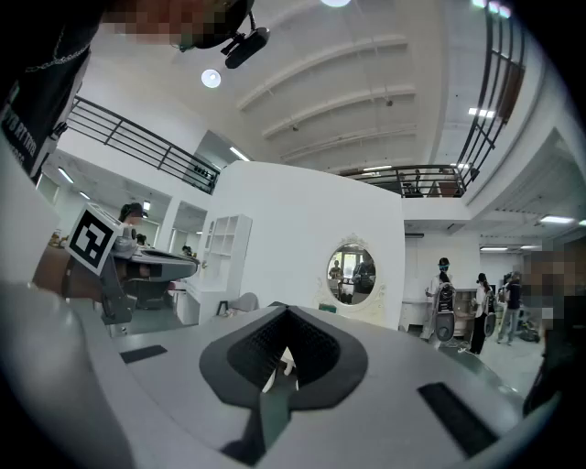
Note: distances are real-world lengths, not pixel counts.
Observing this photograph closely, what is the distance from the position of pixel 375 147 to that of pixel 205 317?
6.281 metres

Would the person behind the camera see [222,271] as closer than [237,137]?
Yes

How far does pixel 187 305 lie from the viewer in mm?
1780

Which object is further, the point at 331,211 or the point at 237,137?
the point at 237,137

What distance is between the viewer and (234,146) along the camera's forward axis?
12.661 feet

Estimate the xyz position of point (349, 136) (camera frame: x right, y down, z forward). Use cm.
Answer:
(197.4, -340.1, 380.9)

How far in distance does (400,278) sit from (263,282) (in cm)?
150.7

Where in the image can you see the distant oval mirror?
(351, 273)

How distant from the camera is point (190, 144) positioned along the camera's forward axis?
2903 mm

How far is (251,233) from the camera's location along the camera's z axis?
6.910 feet

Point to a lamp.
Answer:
(211, 79)

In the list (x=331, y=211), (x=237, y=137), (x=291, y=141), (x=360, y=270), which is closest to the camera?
(x=360, y=270)

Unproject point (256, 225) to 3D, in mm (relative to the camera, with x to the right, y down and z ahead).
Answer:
(-515, -178, 2074)

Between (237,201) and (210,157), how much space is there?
270.4 centimetres

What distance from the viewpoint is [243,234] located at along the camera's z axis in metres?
2.043

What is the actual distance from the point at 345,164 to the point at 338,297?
5491 millimetres

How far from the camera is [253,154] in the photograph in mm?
4358

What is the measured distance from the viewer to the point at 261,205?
7.007 ft

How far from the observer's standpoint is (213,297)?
1612mm
